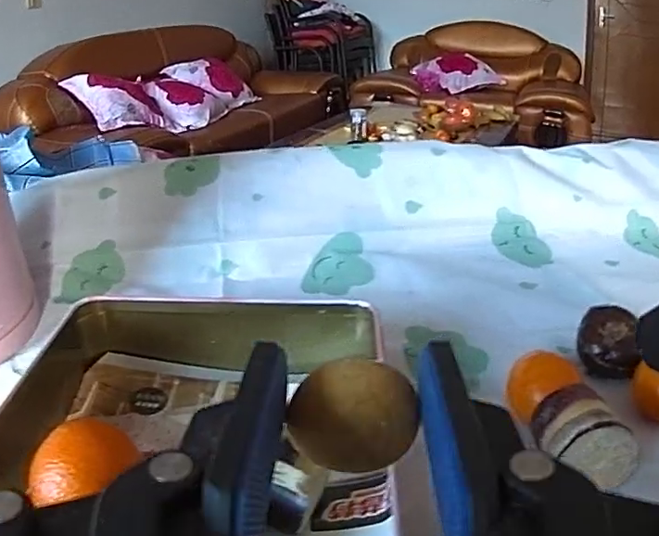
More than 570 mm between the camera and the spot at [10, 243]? No.
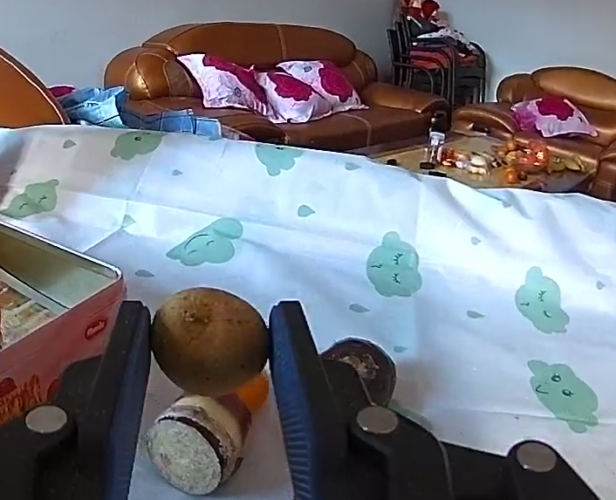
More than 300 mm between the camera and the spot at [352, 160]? Yes.
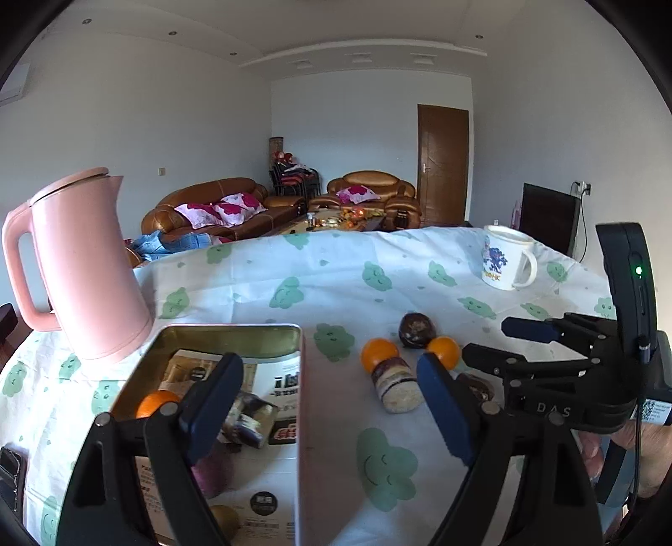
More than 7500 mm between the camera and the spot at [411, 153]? No.
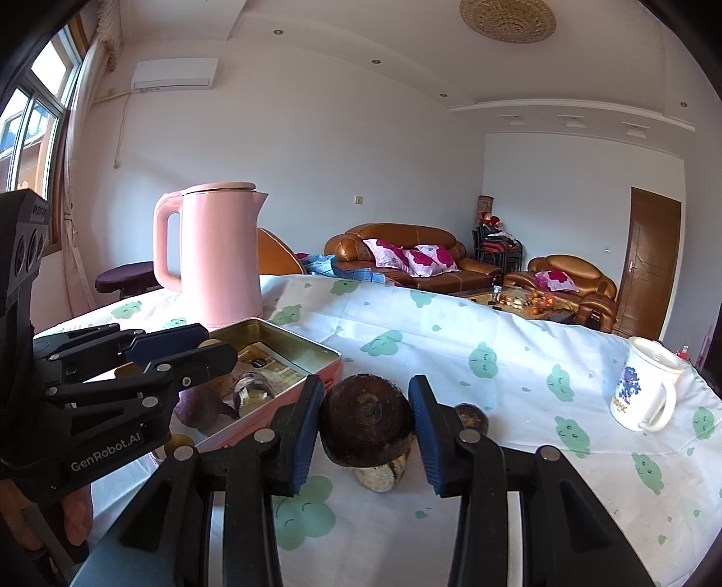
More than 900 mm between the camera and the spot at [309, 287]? No.
